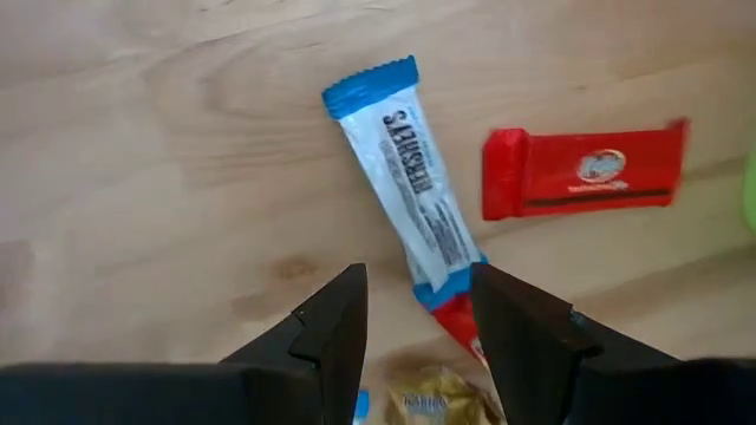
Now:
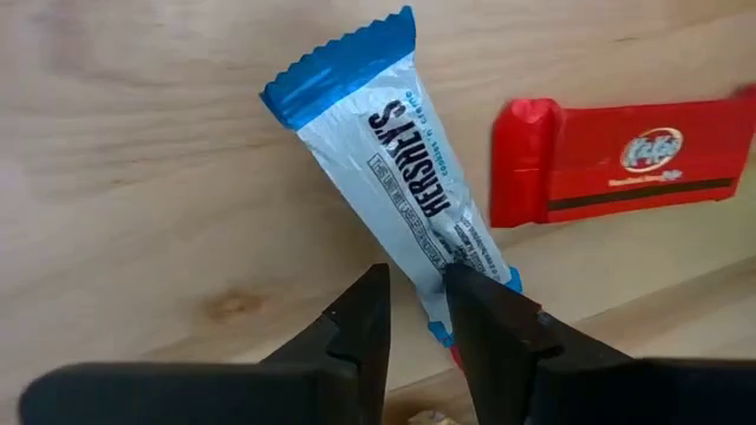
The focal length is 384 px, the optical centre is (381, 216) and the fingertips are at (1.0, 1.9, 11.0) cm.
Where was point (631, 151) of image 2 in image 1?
[585, 166]
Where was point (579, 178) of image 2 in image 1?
[545, 185]
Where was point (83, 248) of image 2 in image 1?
[206, 223]
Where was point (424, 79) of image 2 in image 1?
[425, 107]
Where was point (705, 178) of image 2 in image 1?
[648, 188]
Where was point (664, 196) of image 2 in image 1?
[615, 201]
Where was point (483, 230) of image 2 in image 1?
[458, 213]
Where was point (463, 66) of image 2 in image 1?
[460, 106]
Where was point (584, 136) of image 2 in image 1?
[547, 155]
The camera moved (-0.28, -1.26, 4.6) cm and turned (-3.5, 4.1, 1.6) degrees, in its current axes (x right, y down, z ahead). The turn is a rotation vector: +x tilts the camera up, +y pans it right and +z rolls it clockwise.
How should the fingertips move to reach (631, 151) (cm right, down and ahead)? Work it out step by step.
Match in image 1: (585, 166)
Lens distortion: small
Without the rotation = (585, 166) rotated by (3.5, -4.1, -1.6) degrees = (551, 139)
Parallax in x = 551 - 631 = -80 px
Pixels from centre = 551 - 381 = 170 px
Depth = (focal length × move right - pixels from centre × move ahead) / parallax = (384 × (-0.28) - 170 × 4.6) / (-80) = (-107.52 - 782) / (-80) = -889.52 / (-80) = 11.1 cm
Right of the camera = (x - centre x) × depth / focal length = (631 - 381) × 11.1 / 384 = 7.2 cm
Down from the camera = (y - centre y) × depth / focal length = (151 - 216) × 11.1 / 384 = -1.9 cm
From the fingertips = (right, down, depth) - fingertips = (7.2, -1.9, 11.1) - (1.0, 1.9, 11.0) = (6.2, -3.8, 0.1) cm
Between the fingers? no
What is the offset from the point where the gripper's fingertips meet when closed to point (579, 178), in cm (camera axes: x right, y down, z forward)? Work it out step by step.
Match in image 1: (545, 185)
Lens distortion: small
Without the rotation = (545, 185) rotated by (3.5, -4.1, -1.6) degrees = (513, 158)
Parallax in x = 513 - 579 = -66 px
Pixels from centre = 513 - 381 = 132 px
Depth = (focal length × move right - pixels from centre × move ahead) / parallax = (384 × (-0.28) - 132 × 4.6) / (-66) = (-107.52 - 607.2) / (-66) = -714.72 / (-66) = 10.8 cm
Right of the camera = (x - centre x) × depth / focal length = (579 - 381) × 10.8 / 384 = 5.6 cm
Down from the camera = (y - centre y) × depth / focal length = (178 - 216) × 10.8 / 384 = -1.1 cm
From the fingertips = (right, down, depth) - fingertips = (5.6, -1.1, 10.8) - (1.0, 1.9, 11.0) = (4.6, -3.0, -0.2) cm
Between the fingers? no
